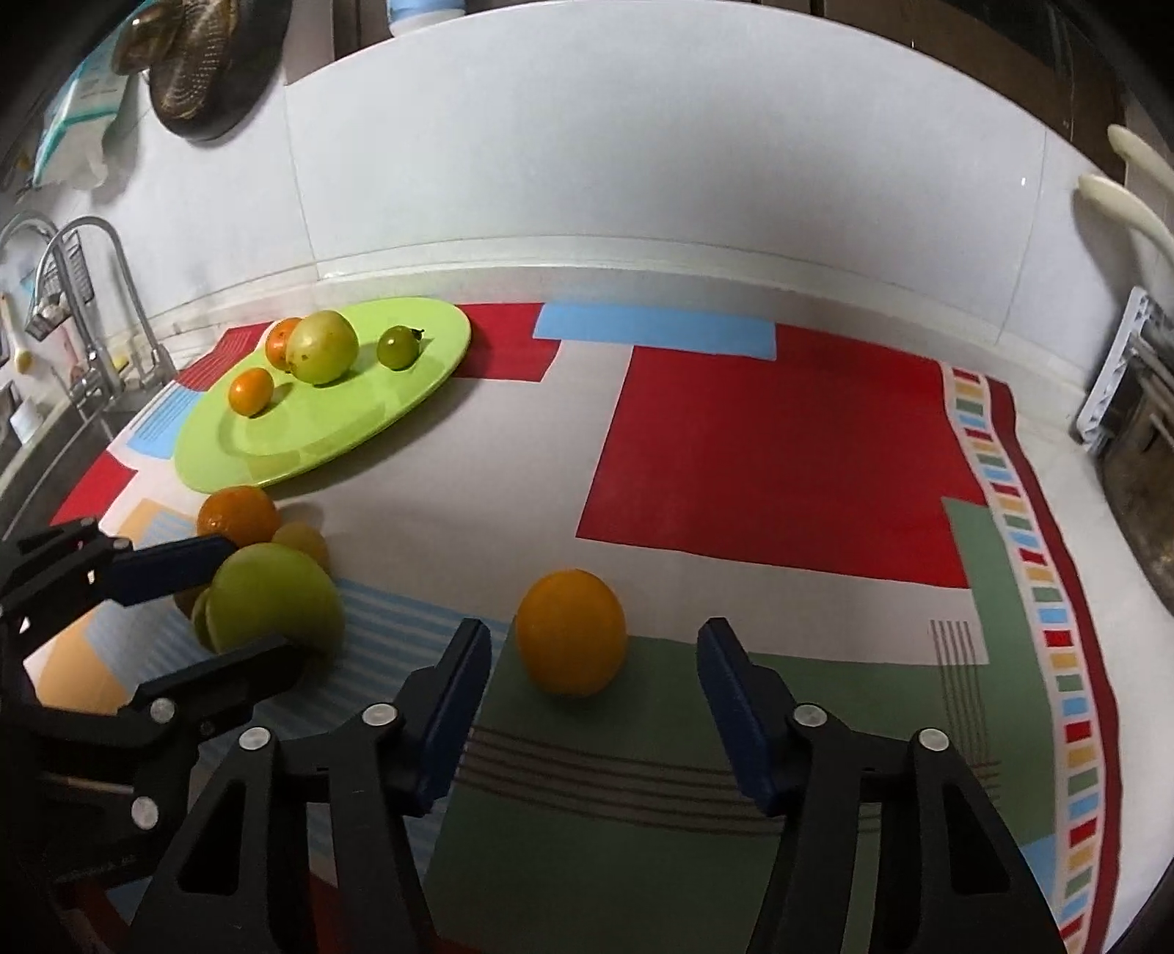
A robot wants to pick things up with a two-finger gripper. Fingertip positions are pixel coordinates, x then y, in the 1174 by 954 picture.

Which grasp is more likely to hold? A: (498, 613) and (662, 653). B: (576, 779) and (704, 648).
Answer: A

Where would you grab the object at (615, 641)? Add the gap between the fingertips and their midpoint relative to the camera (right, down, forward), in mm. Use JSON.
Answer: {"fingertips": [[488, 659], [660, 637]], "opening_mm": 53, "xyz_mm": [-6, 44, 133]}

